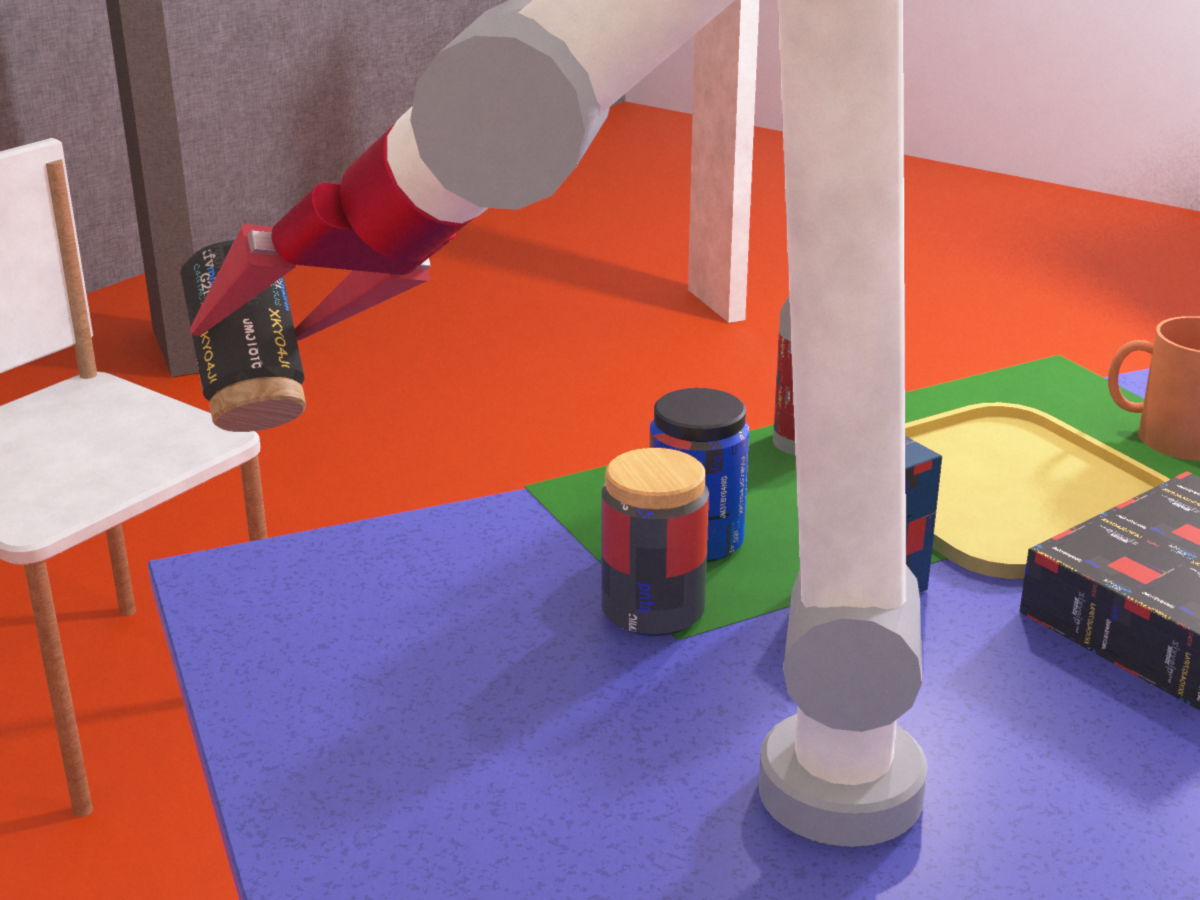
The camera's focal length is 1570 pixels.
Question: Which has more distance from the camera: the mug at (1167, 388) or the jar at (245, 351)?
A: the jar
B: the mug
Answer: B

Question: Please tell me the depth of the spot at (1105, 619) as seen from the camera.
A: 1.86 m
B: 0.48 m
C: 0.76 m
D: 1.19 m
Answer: D

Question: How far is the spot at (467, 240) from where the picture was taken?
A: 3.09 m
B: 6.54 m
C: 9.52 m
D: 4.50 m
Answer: D

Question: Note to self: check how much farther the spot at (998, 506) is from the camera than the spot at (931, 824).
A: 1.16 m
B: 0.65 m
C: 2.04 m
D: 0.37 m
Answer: D

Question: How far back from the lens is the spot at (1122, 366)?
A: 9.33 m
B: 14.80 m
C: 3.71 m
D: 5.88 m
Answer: C

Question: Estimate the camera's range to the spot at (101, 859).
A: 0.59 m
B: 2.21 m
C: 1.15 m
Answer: B

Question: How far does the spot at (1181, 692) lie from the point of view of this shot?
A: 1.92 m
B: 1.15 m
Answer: B

